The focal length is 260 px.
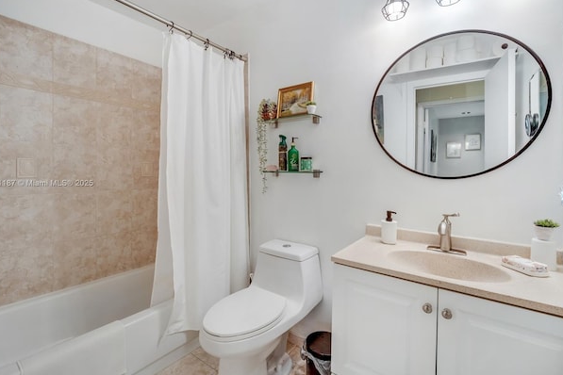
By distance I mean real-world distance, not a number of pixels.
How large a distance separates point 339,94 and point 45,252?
225cm

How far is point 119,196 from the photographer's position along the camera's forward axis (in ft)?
6.94

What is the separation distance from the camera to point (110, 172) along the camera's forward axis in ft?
6.75

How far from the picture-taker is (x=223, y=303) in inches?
58.9

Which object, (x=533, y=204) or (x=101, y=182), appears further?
(x=101, y=182)

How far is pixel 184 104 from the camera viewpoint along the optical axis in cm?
160

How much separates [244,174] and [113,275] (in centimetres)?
134

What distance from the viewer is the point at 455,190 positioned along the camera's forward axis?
53.0 inches

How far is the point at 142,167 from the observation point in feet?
7.48

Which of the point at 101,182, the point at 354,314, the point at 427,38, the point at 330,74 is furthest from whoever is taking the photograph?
the point at 101,182

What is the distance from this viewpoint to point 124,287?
2.10m

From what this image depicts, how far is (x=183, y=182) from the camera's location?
63.7 inches

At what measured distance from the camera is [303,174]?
186 centimetres

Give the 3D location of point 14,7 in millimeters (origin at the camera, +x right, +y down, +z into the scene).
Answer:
(-1693, -1146, 1580)

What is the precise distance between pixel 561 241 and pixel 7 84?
306 cm

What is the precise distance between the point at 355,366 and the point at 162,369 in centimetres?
124

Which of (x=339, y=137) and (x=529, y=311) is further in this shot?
(x=339, y=137)

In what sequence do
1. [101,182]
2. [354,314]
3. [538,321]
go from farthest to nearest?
1. [101,182]
2. [354,314]
3. [538,321]

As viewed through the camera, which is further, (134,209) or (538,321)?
(134,209)

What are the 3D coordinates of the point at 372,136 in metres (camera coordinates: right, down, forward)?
(0.54, -0.31, 1.56)

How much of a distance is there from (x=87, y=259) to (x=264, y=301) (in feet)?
4.73

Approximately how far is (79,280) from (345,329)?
76.4 inches

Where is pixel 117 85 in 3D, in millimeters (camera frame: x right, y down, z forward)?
(-1342, -837, 2069)
